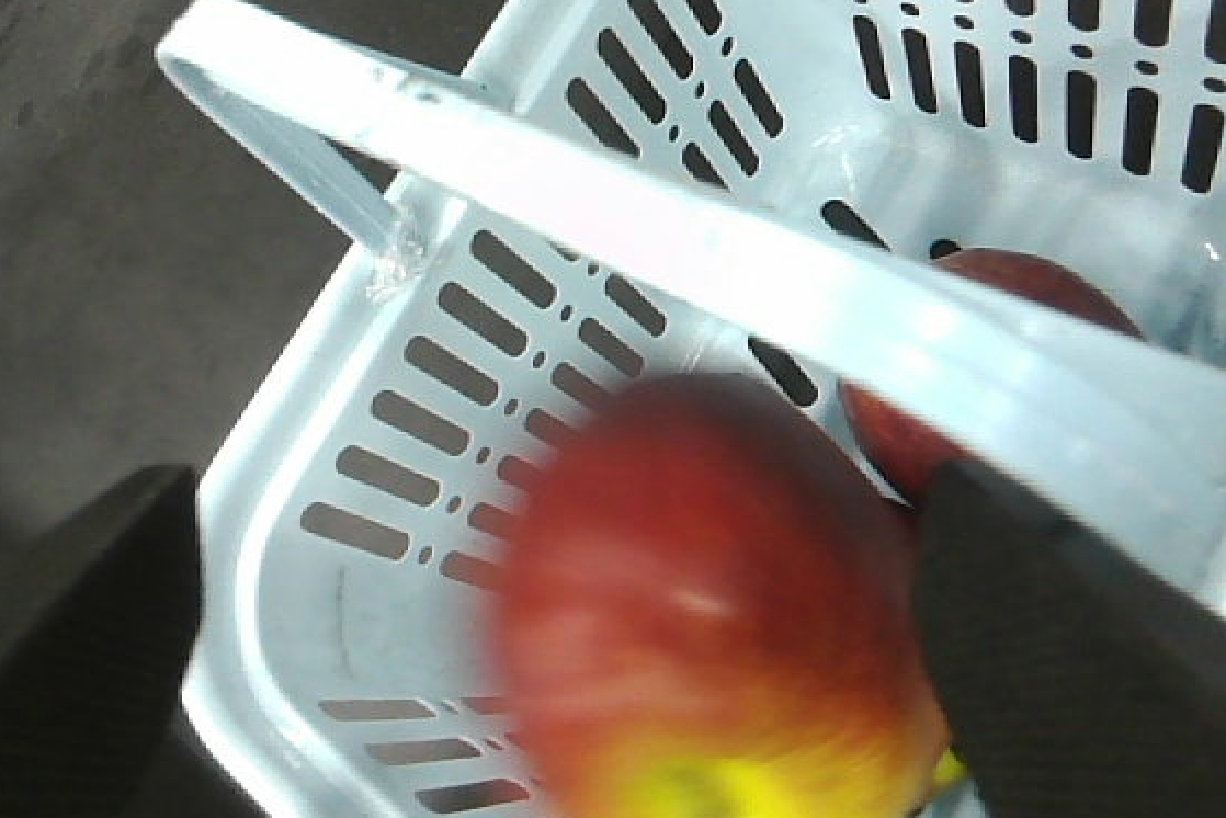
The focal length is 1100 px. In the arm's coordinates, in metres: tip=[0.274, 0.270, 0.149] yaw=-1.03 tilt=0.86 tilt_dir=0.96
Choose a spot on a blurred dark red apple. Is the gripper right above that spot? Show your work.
Blurred dark red apple: pixel (707, 623)
Going straight down, the gripper lands at: (731, 612)
Gap right in the picture ≈ -0.003 m
Gap up in the picture ≈ -0.002 m
Picture right, in the arm's axes = (cos(yaw), sin(yaw)) = (cos(-1.03), sin(-1.03)) = (0.515, -0.857)
Picture up, in the arm's axes = (-sin(yaw), cos(yaw)) = (0.857, 0.515)
Move = gap right × picture right + gap up × picture up = -0.003 × (0.515, -0.857) + (-0.002) × (0.857, 0.515) = (-0.003, 0.002) m
New position = tip + move = (0.274, 0.270) + (-0.003, 0.002) = (0.271, 0.272) m
Distance to move = √((-0.003)² + 0.002²) = 0.004 m
Lined up (within 0.02 m)? 0.004 < 0.02, so yes
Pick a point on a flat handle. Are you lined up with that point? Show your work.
Flat handle: pixel (740, 286)
Going straight down, the gripper lands at: (731, 612)
Gap right in the picture ≈ 0.022 m
Gap up in the picture ≈ 0.029 m
Picture right, in the arm's axes = (cos(yaw), sin(yaw)) = (cos(-1.03), sin(-1.03)) = (0.515, -0.857)
Picture up, in the arm's axes = (-sin(yaw), cos(yaw)) = (0.857, 0.515)
Move = gap right × picture right + gap up × picture up = 0.022 × (0.515, -0.857) + 0.029 × (0.857, 0.515) = (0.036, -0.004) m
New position = tip + move = (0.274, 0.270) + (0.036, -0.004) = (0.310, 0.266) m
Distance to move = √(0.036² + (-0.004)²) = 0.036 m
Lined up (within 0.02 m)? 0.036 ≥ 0.02, so no
